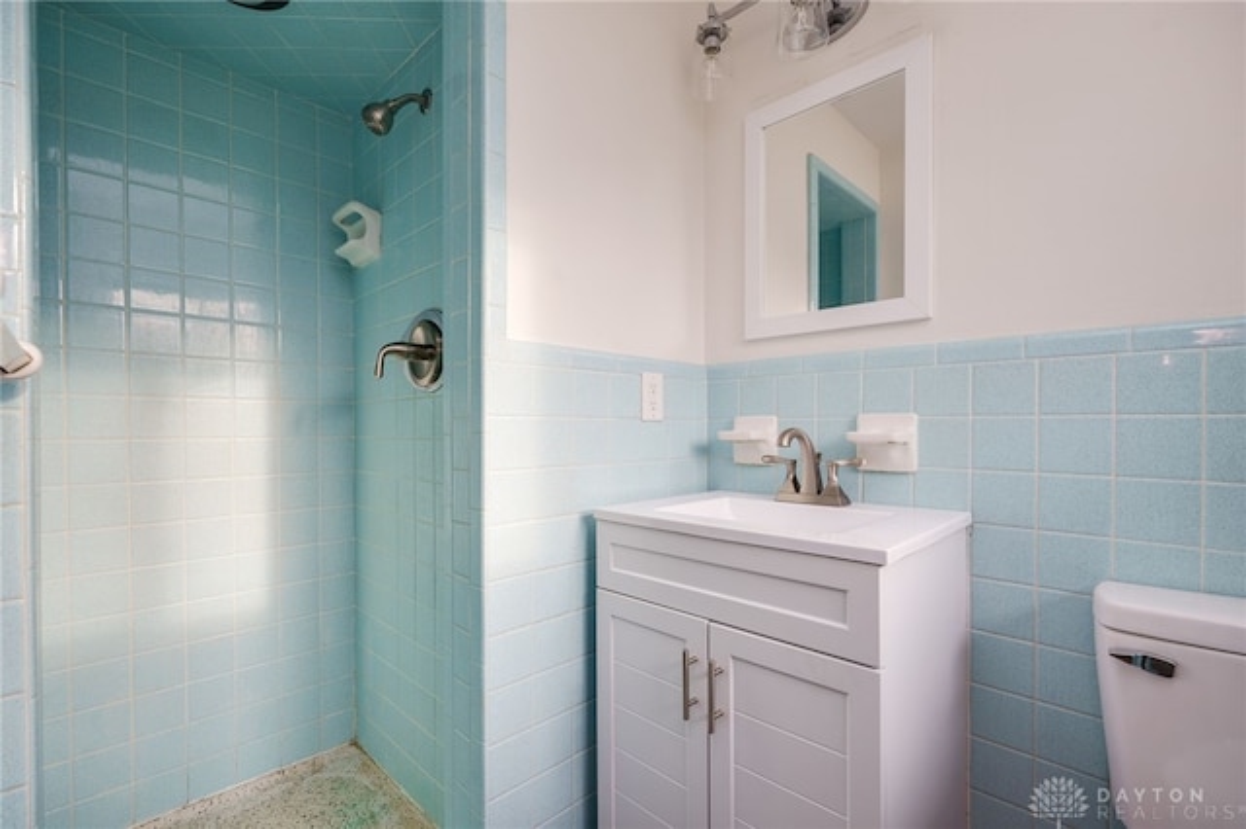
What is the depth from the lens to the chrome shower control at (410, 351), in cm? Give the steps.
Edge pixels: (430, 308), (430, 391)
Real size across the line of sight ≈ 23.1 cm
Apparent size = 391 - 308 = 83 px
Focal length ≈ 530 px
Distance from the camera = focal length * real size / apparent size = 530 * 23.1 / 83 = 147.5 cm
